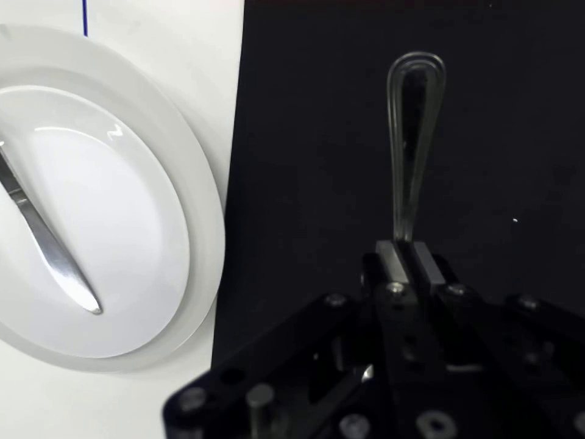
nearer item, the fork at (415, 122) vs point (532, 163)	The fork at (415, 122)
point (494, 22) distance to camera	9.1 inches
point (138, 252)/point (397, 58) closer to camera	Point (397, 58)
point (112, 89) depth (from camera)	10.7 inches
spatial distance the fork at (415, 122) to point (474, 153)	4.2 inches
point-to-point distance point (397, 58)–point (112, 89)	6.6 inches
